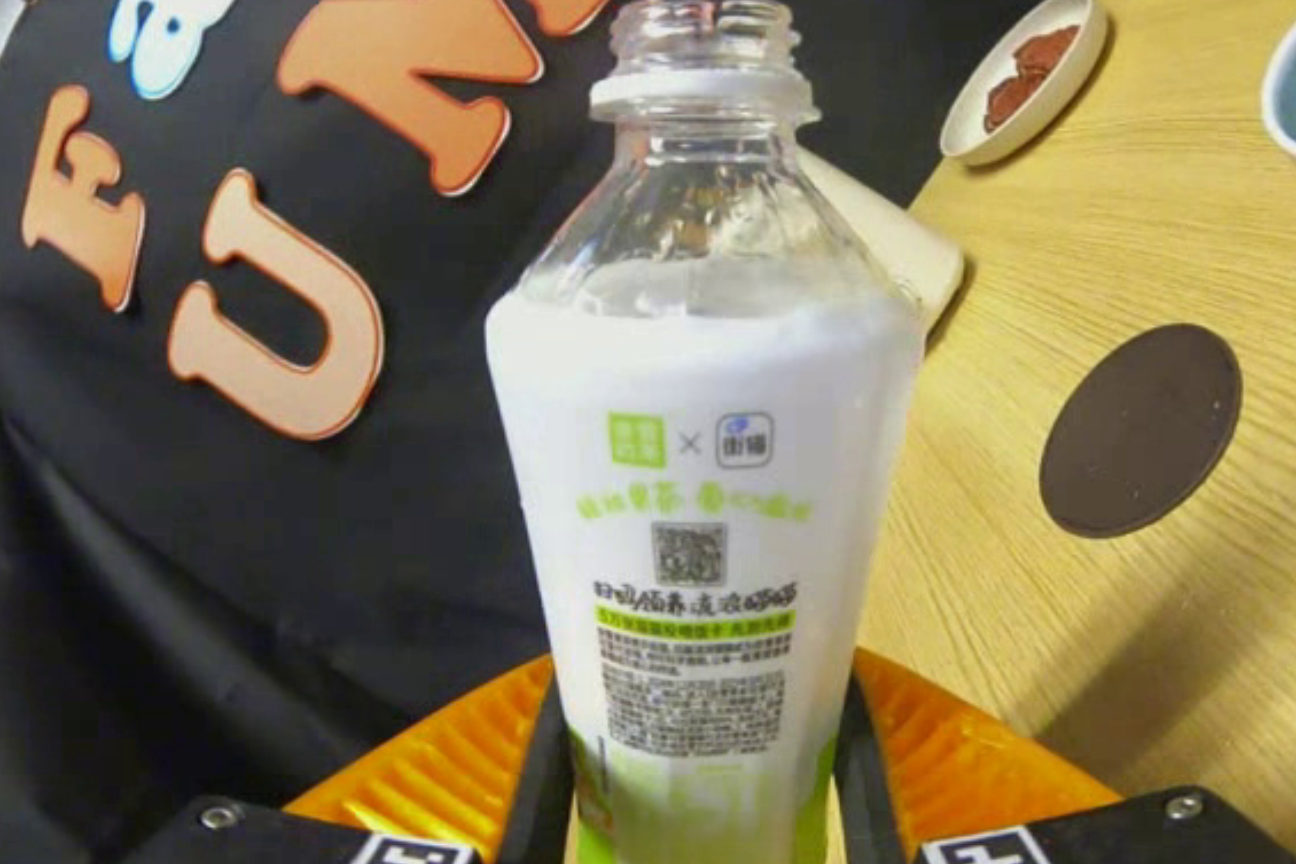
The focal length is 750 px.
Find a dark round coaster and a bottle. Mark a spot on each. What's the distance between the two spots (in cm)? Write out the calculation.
Dark round coaster: at (1141, 432), depth ~ 25.3 cm
Bottle: at (707, 500), depth ~ 8.5 cm
Gap in the image plane ~ 16.9 cm
Depth gap = 25.3 - 8.5 = 16.8 cm
Straight-line distance = sqrt(gap in the image plane**2 + depth gap**2) = sqrt(16.9**2 + 16.8**2) = 23.8 cm
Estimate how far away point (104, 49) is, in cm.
68.3
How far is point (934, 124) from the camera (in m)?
0.698
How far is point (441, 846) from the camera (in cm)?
6.8
